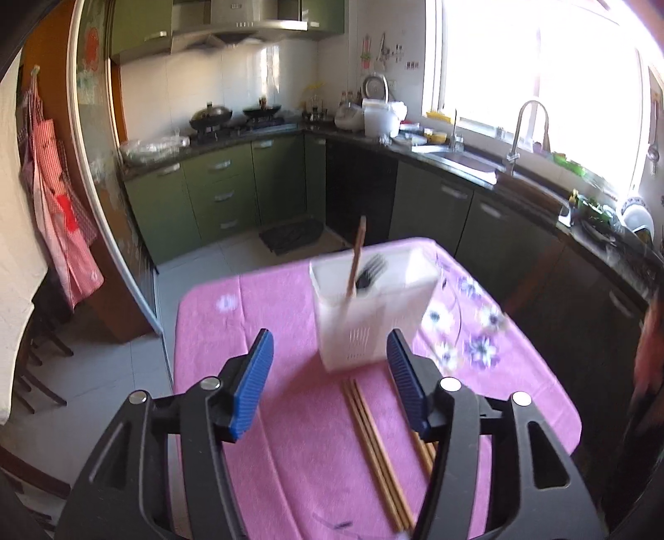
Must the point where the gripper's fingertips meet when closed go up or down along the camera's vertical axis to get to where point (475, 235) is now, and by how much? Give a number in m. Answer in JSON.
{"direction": "up", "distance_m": 0.180}

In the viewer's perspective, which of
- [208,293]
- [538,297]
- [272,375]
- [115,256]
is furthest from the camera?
[115,256]

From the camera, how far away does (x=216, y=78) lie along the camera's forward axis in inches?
56.41

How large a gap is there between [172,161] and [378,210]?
128.2 centimetres

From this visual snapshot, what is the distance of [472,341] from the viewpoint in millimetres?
374

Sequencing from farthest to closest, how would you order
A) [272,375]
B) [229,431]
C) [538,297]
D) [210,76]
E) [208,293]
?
[210,76] → [538,297] → [208,293] → [272,375] → [229,431]

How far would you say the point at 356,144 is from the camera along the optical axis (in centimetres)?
125.3

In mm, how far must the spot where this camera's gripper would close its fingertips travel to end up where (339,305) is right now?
117

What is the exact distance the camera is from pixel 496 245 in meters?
0.809

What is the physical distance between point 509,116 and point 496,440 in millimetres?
1672

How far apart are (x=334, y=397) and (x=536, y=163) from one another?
1423mm

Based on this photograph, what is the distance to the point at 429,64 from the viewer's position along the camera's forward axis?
1154mm

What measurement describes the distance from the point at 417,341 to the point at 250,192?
64.04 inches

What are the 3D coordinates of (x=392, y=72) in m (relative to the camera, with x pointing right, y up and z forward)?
(0.452, 1.425, 1.373)

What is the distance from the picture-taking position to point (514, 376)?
0.311 meters

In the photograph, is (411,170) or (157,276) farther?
(157,276)

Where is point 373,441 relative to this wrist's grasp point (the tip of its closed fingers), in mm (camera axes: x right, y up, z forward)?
(55, -175, 133)

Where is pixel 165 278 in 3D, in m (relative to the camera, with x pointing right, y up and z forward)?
(-1.171, -0.044, 1.562)

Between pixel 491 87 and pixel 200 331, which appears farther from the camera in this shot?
pixel 491 87

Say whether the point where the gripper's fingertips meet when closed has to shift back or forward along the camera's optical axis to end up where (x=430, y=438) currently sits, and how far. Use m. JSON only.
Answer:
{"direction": "back", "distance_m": 0.070}

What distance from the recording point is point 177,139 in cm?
130.6

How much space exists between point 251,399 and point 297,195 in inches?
77.73

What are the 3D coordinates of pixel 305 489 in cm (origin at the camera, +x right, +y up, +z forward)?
(-2.8, -25.2, 21.6)

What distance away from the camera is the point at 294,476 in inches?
8.98

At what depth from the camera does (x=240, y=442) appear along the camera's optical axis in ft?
0.845

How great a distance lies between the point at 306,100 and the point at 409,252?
2.300 metres

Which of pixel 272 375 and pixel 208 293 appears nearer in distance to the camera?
pixel 272 375
